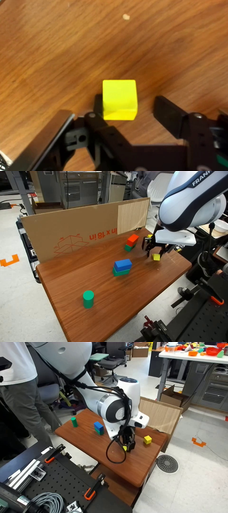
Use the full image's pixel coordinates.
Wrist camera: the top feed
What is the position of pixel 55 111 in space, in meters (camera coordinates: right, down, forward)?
(-0.060, 0.026, 0.175)

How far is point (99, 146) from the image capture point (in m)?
0.10

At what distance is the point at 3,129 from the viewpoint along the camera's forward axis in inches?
7.17

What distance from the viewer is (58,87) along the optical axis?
0.17 m

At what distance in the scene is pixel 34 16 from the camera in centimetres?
14.6

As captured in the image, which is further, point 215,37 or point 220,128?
point 215,37

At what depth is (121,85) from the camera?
0.525 ft

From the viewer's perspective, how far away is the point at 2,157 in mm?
1113

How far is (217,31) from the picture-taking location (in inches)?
5.95

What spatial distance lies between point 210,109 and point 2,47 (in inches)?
8.07

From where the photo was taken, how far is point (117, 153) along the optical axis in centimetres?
7.9

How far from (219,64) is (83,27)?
0.405 feet

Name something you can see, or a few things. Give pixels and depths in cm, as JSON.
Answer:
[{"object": "yellow triangle block", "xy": [119, 98], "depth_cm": 15.5}]

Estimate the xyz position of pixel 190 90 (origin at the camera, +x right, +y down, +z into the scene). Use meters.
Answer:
(0.071, 0.005, 0.168)

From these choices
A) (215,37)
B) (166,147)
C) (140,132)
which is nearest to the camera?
(166,147)

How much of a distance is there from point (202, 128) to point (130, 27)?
0.09m

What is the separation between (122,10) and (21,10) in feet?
0.28
